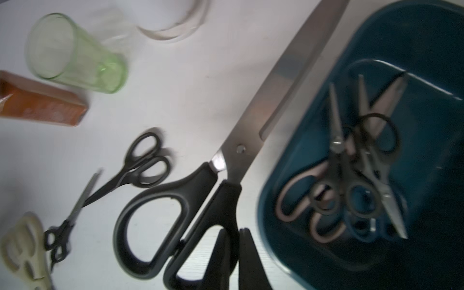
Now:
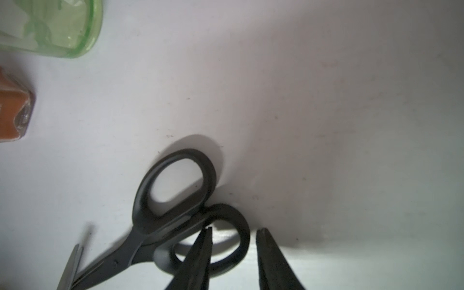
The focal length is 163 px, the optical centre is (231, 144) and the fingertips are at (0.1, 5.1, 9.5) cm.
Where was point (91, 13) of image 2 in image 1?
[123, 78]
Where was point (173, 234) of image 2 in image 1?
[140, 167]
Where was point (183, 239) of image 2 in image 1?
[143, 170]
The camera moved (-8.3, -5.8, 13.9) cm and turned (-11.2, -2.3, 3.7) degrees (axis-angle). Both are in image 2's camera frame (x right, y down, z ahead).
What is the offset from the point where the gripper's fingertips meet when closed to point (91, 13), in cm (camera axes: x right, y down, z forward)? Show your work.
In image 1: (123, 78)
Lens distortion: small, but non-square pixels can throw off triangulation
Depth by eye ≈ 8.7 cm
Right of the camera ≈ -7.5 cm
Down from the camera ≈ -6.5 cm
Offset = (right, down, depth) - fingertips = (-7.5, -6.5, 8.7) - (0.1, 5.1, 9.5) = (-7.6, -11.6, -0.8) cm
Between the fingers? no
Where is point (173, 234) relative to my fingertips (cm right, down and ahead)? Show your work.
In image 1: (140, 167)
Lens distortion: small
With the camera's turn undone = (140, 167) rotated by (11.2, 2.3, -3.7) degrees = (150, 140)
Shift in y = 140 - 234 = -94 px
Pixels from centre = 140 - 144 = -4 px
Depth = (focal length * move down - pixels from centre * move ahead) / shift = (163 * (-5.8) - (-4) * 13.9) / (-94) = (-945.4 - (-55.6)) / (-94) = -889.8 / (-94) = 9.5 cm
Right of the camera ≈ -3.3 cm
Down from the camera ≈ 4.9 cm
Offset = (right, down, depth) - fingertips = (-3.3, 4.9, 9.5) - (0.1, 5.1, 9.5) = (-3.4, -0.2, 0.0) cm
Between the fingers? maybe
